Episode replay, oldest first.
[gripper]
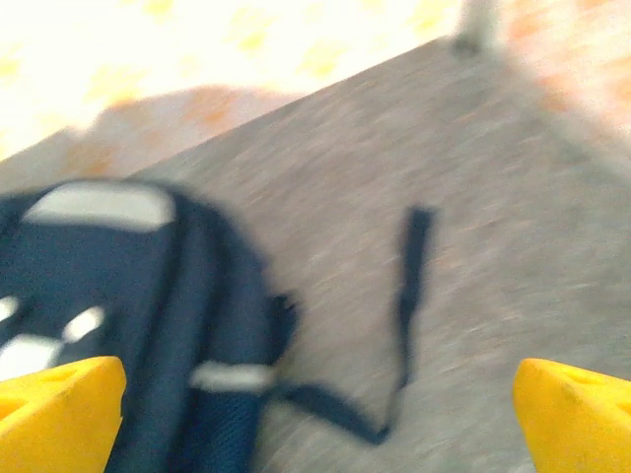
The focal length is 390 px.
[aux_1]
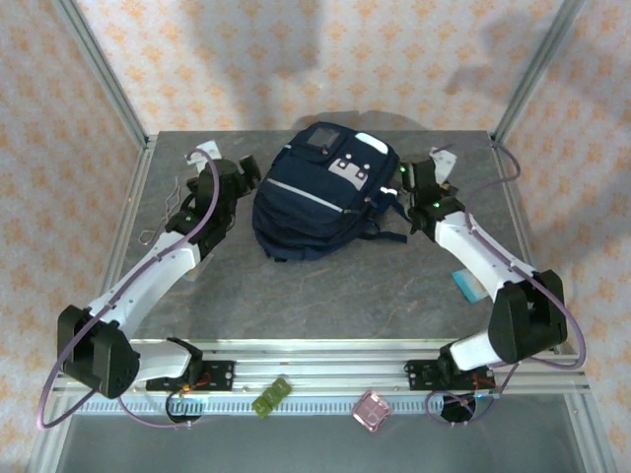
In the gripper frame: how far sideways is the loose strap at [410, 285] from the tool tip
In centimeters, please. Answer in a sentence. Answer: The lateral offset of the loose strap at [410, 285] from the gripper fingertips is 7.5 cm to the right.
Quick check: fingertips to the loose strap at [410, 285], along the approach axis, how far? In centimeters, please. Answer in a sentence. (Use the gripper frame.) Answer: For the fingertips to be even with the loose strap at [410, 285], the arm must advance 19.9 cm.
